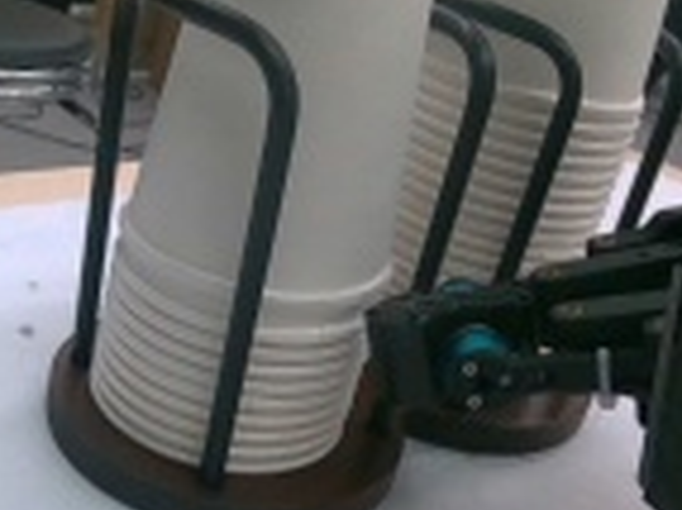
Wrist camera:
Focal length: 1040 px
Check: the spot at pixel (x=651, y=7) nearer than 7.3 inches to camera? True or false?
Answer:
false
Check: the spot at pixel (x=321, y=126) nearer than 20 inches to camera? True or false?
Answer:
true
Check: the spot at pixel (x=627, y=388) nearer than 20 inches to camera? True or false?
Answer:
true
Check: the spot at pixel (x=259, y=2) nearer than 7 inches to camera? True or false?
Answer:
false
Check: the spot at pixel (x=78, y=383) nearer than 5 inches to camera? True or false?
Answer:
false
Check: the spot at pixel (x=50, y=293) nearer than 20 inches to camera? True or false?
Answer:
true
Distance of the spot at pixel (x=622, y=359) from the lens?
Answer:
That's 9.6 inches.
